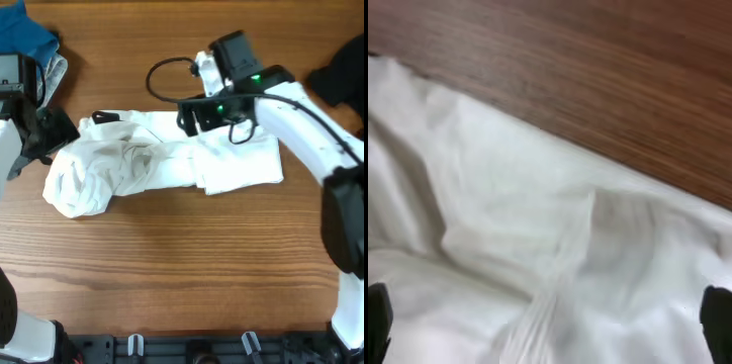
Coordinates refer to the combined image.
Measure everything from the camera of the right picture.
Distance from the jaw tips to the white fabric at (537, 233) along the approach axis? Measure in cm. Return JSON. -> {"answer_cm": 7.1}
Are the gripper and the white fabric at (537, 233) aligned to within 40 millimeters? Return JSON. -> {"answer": true}
